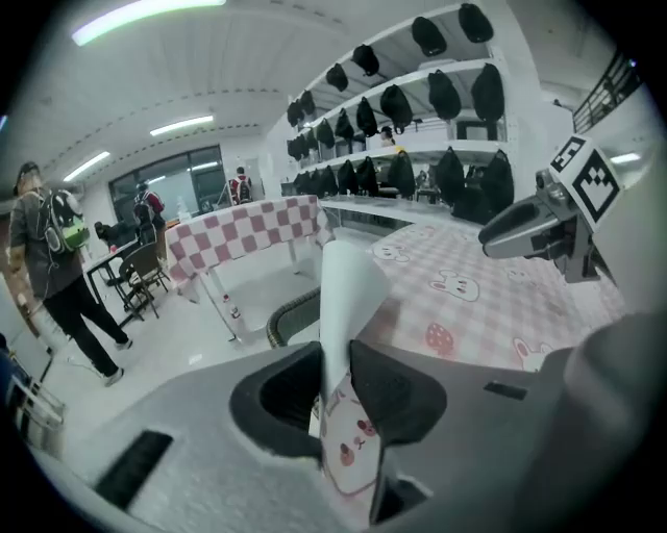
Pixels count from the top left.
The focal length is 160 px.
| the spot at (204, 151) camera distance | 273 cm |
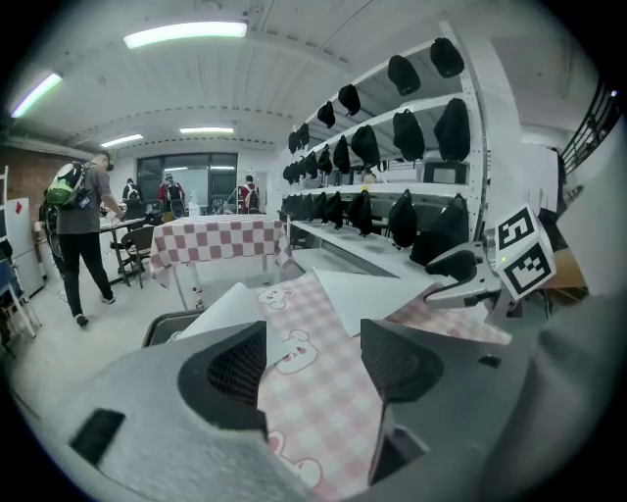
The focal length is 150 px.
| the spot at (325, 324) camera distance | 28 cm |
